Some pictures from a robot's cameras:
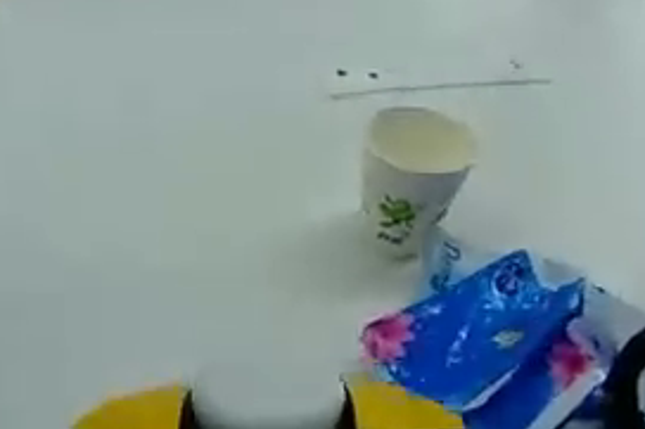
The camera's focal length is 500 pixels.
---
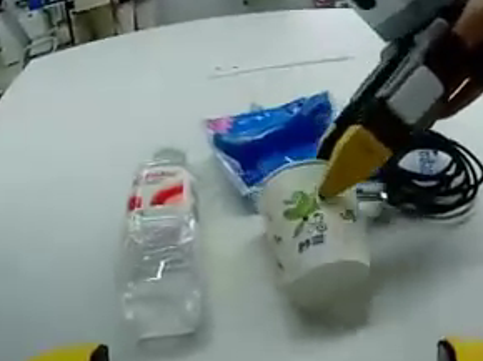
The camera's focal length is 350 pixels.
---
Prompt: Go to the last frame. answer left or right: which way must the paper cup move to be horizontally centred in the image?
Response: left

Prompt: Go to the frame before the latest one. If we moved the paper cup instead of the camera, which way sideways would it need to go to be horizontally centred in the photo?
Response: left

